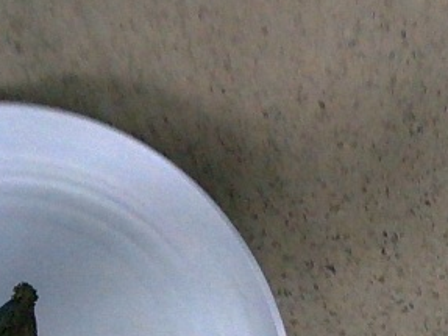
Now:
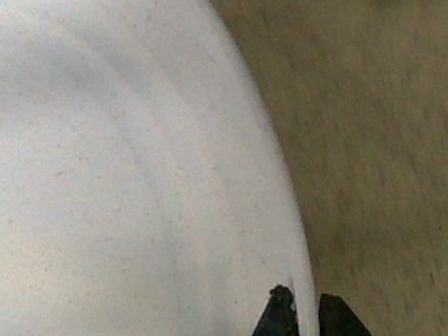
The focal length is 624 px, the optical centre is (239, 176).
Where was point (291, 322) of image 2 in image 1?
on the gripper
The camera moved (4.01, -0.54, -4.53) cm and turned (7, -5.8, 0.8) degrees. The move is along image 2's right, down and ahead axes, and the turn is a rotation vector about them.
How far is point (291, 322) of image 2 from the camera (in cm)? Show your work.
Match in image 1: it moves with the camera, so can't triangulate
Depth by eye ≈ 8.9 cm
